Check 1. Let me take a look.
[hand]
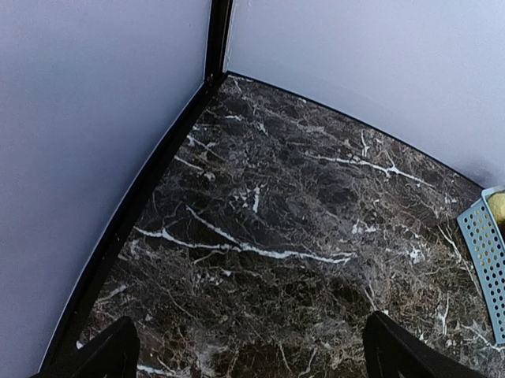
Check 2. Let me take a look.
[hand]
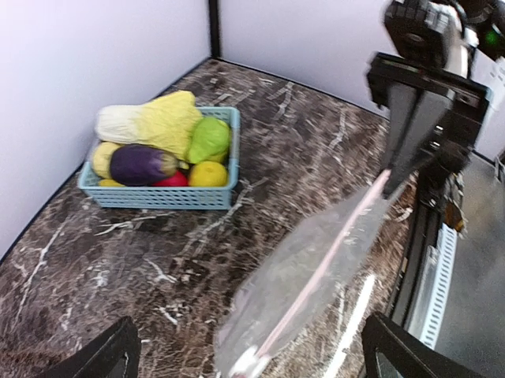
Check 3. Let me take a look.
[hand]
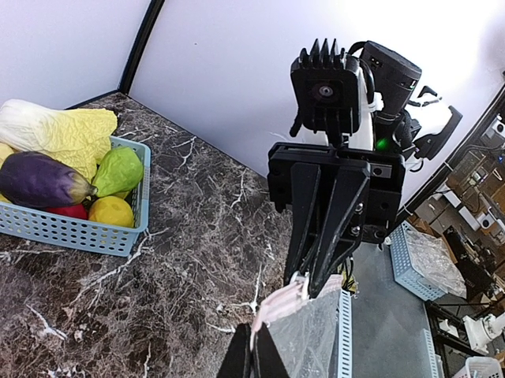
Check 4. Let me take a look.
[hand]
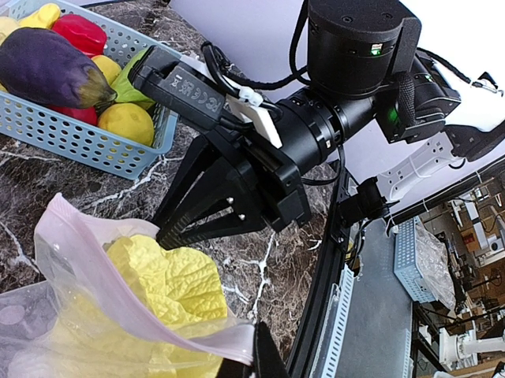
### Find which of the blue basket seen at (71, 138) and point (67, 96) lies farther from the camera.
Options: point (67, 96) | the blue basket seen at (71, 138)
the blue basket seen at (71, 138)

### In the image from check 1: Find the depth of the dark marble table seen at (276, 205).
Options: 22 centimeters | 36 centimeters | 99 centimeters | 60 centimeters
36 centimeters

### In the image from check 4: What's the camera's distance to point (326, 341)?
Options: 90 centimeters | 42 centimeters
42 centimeters

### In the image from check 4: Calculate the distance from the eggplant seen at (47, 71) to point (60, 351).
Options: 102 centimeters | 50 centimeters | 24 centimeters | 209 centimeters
24 centimeters

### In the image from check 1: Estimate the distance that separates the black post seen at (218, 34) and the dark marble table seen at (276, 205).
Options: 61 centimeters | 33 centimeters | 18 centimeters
33 centimeters

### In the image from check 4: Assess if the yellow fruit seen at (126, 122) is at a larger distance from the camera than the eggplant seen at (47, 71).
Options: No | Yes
Yes

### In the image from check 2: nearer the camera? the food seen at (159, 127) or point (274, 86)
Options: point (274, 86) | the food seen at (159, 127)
the food seen at (159, 127)

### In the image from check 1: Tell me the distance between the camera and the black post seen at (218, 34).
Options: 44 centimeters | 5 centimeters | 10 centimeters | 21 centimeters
44 centimeters

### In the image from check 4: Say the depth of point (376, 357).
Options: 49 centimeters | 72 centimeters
49 centimeters

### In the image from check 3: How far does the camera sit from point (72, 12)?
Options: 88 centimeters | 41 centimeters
41 centimeters

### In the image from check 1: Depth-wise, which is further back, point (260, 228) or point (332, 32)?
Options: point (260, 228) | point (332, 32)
point (332, 32)

